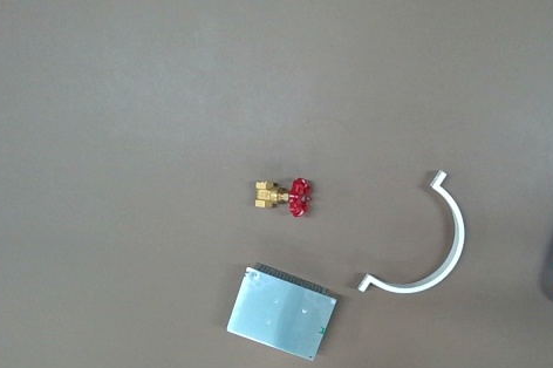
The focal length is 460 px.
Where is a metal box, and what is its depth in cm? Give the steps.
Location: (281, 313)
Edges: (237, 295), (327, 327)
Apparent span = √((327 - 237)² + (327 - 295)²) = 96 px
True span ≈ 13.1 cm
Distance from the camera = focal length · true span / apparent span = 460 · 13.1 / 96 = 62.8 cm
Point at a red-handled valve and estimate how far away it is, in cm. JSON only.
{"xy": [284, 196], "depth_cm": 61.1}
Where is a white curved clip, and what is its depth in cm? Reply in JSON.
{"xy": [457, 236], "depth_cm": 62.4}
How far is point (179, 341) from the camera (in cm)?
67.7
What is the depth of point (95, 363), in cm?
68.6
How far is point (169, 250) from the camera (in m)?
0.652
